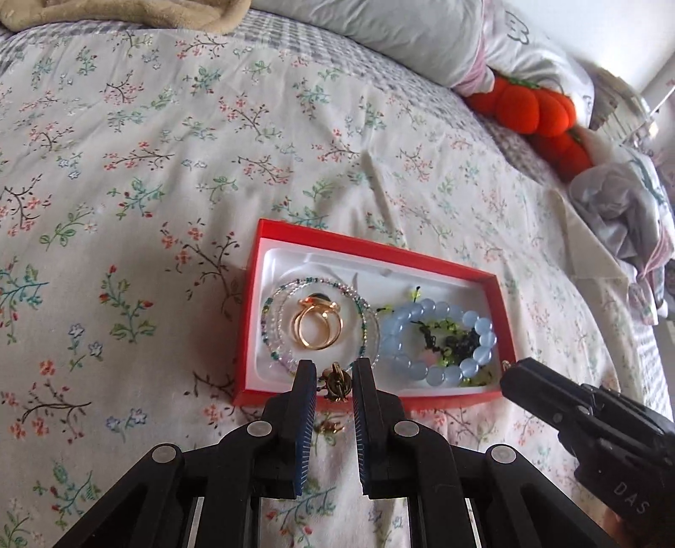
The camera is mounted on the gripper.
[request] How far apart, point to point, are the soft floral bedspread @ column 126, row 210 and the red box @ column 371, row 247?
[reply] 17.2 cm
[request] Distance, the small bronze-gold trinket @ column 336, row 384 to point column 554, row 286?
[reply] 41.1 cm
[request] Give the depth of the red box @ column 371, row 247 relative to the camera.
[reply] 18.6 cm
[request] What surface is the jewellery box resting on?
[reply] A floral bedspread
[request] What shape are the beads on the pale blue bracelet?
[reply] The pale blue beads are round.
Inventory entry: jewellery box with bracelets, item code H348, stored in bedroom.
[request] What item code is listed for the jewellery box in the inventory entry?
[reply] The item code listed is H348.
[request] What depth would a depth sensor at the camera report for point column 487, row 65?
[reply] 60.5 cm
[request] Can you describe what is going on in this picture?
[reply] A black two-fingered gripper is holding a small bronze-gold item in front of a red-rimmed box with a white inside. The box holds beaded bracelets and gold-coloured rings, and it sits on a floral cloth. Further back are pale pillows or cushions and a plush-looking orange-red item.
